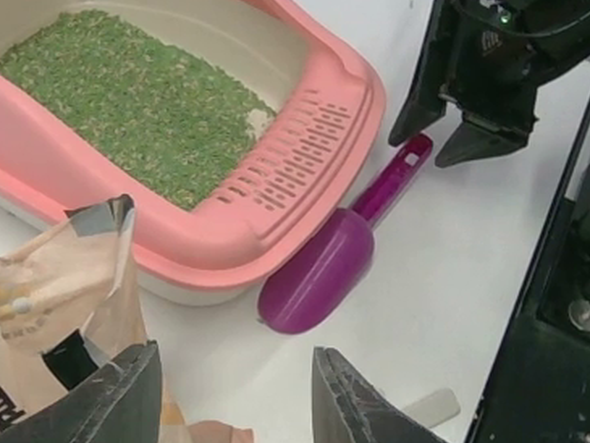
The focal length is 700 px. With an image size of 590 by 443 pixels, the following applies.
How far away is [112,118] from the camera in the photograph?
2.026 ft

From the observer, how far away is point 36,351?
11.06 inches

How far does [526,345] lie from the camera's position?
0.56m

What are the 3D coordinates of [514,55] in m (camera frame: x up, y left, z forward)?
(0.113, -0.150, 0.498)

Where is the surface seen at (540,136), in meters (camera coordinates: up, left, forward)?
(0.082, -0.242, 0.713)

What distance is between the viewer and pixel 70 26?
676 millimetres

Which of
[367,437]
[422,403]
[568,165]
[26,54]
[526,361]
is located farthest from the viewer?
[568,165]

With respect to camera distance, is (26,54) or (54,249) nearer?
(54,249)

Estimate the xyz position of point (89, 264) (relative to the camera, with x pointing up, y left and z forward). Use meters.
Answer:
(-0.022, 0.105, 0.352)

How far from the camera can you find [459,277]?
0.59 metres

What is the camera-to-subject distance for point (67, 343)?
277mm

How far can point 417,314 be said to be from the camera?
22.12 inches

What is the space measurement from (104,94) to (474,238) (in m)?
0.35

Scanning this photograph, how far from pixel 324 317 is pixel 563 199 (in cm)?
27.3

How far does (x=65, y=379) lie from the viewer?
0.919 ft

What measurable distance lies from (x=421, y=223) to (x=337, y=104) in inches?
5.38

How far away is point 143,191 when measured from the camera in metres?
0.45

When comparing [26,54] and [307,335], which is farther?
[26,54]

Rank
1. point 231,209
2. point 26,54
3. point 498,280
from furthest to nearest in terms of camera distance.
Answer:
point 26,54 → point 498,280 → point 231,209

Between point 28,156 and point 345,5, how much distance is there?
1.475 ft

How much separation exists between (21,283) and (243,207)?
177 millimetres

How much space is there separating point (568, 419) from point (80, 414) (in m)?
0.50

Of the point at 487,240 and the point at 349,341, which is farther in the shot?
the point at 487,240
